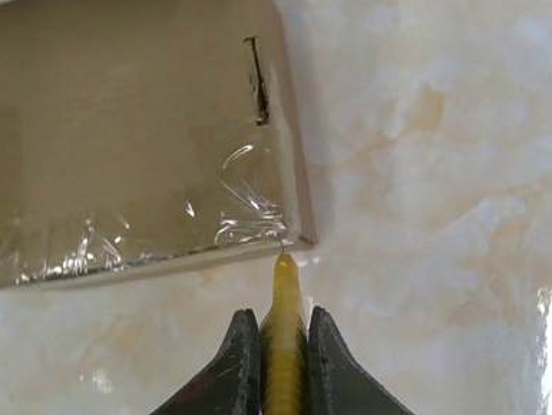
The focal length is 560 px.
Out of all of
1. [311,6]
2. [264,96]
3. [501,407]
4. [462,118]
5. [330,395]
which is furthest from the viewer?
[311,6]

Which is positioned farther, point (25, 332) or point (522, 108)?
point (25, 332)

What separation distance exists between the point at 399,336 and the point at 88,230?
12.4cm

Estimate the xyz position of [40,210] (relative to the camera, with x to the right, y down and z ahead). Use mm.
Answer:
(-79, 1, 193)

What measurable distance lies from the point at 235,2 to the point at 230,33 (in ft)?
0.034

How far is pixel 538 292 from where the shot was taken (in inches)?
8.34

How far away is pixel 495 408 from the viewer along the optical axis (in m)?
0.208

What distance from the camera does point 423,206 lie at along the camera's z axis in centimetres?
22.7

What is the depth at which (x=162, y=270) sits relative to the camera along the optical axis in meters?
0.246

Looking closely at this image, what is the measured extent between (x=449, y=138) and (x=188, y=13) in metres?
0.112

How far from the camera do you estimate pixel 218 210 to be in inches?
7.08

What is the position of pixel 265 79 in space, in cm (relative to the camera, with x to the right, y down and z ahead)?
(-0.3, -4.1, 18.4)

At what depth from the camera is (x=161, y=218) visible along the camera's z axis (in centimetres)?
18.3

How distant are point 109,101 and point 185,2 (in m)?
0.041

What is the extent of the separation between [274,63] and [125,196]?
0.068 metres

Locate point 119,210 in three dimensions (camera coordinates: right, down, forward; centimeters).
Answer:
(-5.1, 0.1, 18.6)

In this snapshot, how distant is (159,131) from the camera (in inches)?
7.37

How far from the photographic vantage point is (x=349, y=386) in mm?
93

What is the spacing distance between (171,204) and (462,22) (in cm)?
14.4

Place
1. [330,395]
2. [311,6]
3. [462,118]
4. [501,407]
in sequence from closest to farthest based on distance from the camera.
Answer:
1. [330,395]
2. [501,407]
3. [462,118]
4. [311,6]

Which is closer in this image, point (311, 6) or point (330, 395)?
point (330, 395)

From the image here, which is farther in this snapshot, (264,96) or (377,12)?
(377,12)

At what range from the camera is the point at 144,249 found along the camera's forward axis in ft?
0.599
